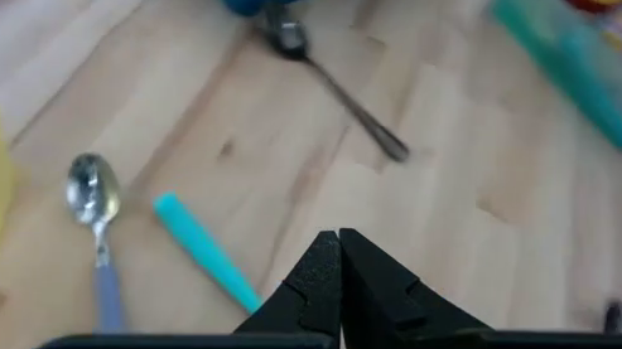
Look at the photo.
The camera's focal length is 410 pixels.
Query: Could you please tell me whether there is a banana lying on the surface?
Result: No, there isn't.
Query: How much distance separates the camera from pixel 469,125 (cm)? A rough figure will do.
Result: Somewhere near 42 centimeters.
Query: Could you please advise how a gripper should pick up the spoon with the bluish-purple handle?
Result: Grip it gently across the handle and keep it steady while lifting.
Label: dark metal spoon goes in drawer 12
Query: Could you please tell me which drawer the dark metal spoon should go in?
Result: It should go in drawer 12.
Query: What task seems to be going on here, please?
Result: Picking up items from a tabletop
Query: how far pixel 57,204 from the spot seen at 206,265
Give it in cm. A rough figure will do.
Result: Roughly 11 centimeters.
